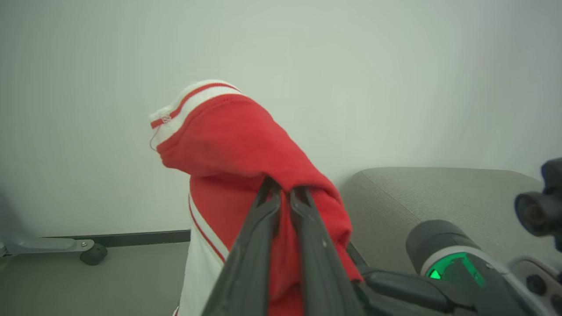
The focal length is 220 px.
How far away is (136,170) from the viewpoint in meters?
0.586

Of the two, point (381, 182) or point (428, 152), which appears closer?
point (381, 182)

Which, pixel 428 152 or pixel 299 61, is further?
pixel 428 152

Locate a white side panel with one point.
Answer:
(199,267)

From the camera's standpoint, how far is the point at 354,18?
554mm

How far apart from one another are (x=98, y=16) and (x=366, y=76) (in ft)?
2.266

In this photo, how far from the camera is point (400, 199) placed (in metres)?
0.589

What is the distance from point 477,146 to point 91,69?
4.734ft

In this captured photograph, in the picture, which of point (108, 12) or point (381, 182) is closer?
point (108, 12)

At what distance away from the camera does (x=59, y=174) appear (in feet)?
1.733

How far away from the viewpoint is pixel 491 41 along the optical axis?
27.33 inches

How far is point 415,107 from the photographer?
74.8cm

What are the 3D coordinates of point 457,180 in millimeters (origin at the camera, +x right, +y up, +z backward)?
(585, -39, -690)

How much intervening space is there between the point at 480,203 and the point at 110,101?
100.0cm

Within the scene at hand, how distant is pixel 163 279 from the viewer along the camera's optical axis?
1.970ft

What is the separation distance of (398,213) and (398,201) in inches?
1.53

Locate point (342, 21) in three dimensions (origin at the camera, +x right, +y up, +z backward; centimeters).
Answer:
(15.8, 39.3, -54.9)

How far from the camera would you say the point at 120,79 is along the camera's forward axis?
481 mm
